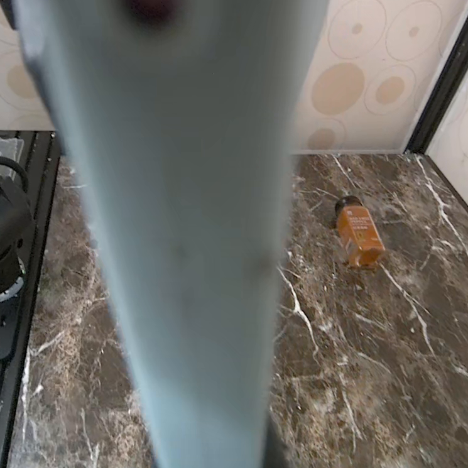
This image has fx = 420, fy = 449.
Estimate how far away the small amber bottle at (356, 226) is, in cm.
63.0
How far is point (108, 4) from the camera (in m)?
0.038
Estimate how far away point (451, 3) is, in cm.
74.2
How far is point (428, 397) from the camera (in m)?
0.498
